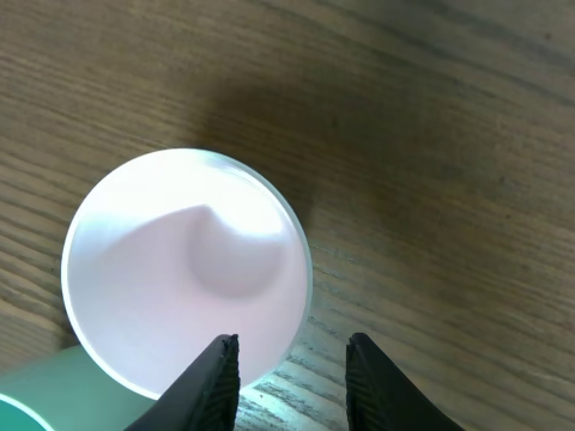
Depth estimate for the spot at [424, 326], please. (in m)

0.20 metres or so.

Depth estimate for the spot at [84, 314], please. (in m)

0.12 metres or so.

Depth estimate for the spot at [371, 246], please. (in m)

0.20 metres or so.

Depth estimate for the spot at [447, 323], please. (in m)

0.20 metres or so.

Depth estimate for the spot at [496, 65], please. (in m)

0.19 metres or so.

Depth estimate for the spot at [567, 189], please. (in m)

0.19 metres or so.

